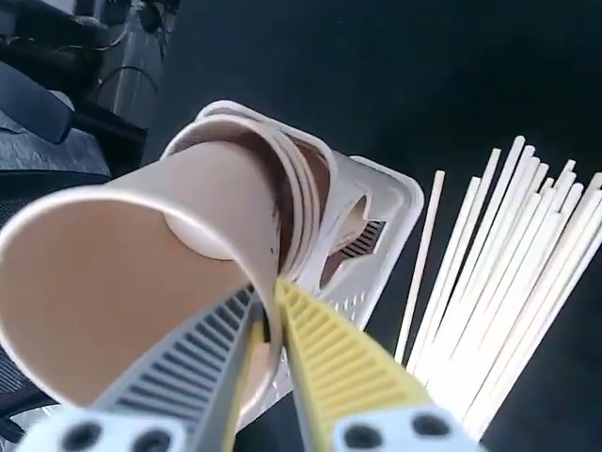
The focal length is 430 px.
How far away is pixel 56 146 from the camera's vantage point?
68.5cm

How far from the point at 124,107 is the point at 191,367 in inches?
51.71

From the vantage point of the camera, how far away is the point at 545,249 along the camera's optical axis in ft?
0.845

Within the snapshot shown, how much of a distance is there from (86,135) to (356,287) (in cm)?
65.5

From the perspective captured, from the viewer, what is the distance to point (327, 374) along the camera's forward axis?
0.306 feet

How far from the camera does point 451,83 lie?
0.289m

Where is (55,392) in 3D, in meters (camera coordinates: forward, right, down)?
(0.132, -0.073, 0.053)

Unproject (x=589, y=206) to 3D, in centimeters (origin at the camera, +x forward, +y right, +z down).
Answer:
(24.9, 17.3, -0.8)

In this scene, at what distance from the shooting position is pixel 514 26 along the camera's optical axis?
271 millimetres

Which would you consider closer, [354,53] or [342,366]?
[342,366]

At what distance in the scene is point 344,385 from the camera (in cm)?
9.0

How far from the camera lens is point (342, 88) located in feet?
1.075

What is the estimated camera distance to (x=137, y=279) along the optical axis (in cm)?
16.6

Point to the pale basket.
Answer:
[388,202]

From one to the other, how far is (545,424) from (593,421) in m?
0.026

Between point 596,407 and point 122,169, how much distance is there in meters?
0.733

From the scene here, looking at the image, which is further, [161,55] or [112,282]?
[161,55]

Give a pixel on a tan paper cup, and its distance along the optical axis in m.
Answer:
(132, 265), 0.165 m

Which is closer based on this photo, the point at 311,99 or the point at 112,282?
the point at 112,282
